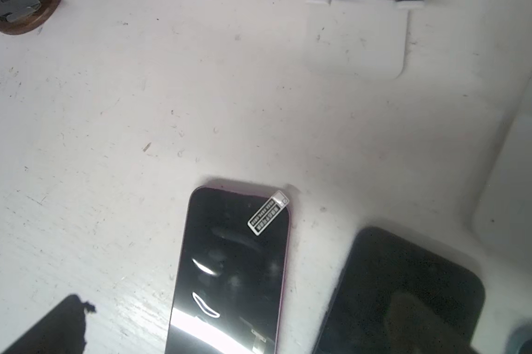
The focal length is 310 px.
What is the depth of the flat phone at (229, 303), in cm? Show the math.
Real size ≈ 7.2 cm
Edge pixels: (173, 297), (279, 310)
Size in pixels = sqrt((279 - 173)^2 + (310 - 297)^2) = 107 px
Distance from the camera = focal length * real size / size in pixels = 310 * 7.2 / 107 = 20.9 cm
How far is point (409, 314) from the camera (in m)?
0.09
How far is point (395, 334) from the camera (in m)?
0.09
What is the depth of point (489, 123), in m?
0.20
